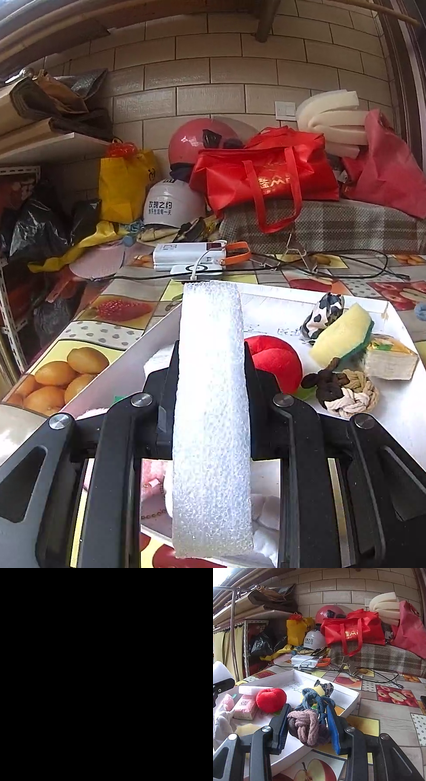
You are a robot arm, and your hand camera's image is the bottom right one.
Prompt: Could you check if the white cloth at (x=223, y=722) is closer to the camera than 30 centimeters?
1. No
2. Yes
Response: 2. Yes

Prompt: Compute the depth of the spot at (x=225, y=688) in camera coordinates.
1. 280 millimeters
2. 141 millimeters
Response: 2. 141 millimeters

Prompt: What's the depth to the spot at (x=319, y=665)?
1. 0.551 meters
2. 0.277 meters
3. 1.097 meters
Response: 1. 0.551 meters

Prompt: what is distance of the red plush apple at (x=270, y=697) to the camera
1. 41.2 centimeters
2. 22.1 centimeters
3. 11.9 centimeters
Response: 2. 22.1 centimeters

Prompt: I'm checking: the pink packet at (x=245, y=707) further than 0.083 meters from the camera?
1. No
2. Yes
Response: 2. Yes

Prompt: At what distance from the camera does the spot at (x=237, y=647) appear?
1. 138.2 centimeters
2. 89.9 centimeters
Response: 2. 89.9 centimeters

